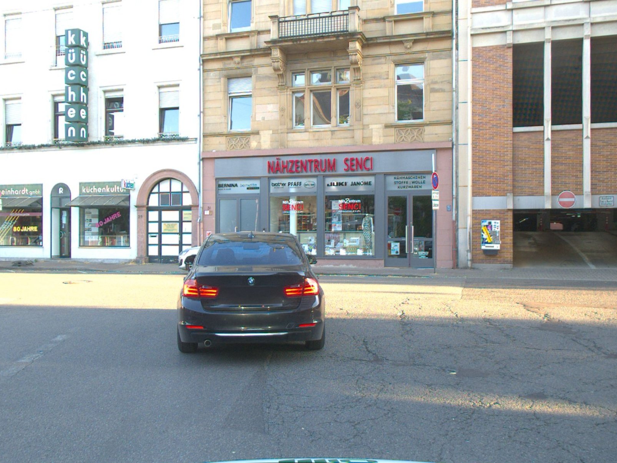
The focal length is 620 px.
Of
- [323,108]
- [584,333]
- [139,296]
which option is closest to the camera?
[584,333]

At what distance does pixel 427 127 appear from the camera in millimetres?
24159

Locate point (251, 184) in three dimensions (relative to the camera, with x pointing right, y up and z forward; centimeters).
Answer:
(-245, 190, 2643)

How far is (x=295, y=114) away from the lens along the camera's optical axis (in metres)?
29.2

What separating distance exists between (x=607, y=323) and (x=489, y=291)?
15.3ft

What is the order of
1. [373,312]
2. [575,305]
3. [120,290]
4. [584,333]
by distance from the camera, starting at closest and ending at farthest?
[584,333], [373,312], [575,305], [120,290]

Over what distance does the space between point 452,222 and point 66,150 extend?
1783 centimetres

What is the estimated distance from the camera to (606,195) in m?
22.4

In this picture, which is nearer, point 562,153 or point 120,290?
point 120,290

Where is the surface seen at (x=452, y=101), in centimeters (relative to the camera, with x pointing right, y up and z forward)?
(550, 473, 2387)

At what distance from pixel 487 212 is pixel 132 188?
15119 millimetres

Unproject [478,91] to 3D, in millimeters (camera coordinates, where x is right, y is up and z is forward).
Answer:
(6409, 5036, 23621)

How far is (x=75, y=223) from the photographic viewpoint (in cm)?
2873

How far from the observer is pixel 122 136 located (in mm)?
34312

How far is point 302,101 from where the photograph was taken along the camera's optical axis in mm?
30356

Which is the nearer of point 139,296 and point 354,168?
point 139,296

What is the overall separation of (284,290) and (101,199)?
23.2 m

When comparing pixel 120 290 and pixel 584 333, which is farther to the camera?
pixel 120 290

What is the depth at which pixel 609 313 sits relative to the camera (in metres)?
10.8

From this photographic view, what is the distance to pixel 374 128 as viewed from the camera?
2471 centimetres

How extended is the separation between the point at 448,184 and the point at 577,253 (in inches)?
263

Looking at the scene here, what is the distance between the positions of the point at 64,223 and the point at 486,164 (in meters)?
19.5

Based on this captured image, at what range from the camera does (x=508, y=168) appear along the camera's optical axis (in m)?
23.3
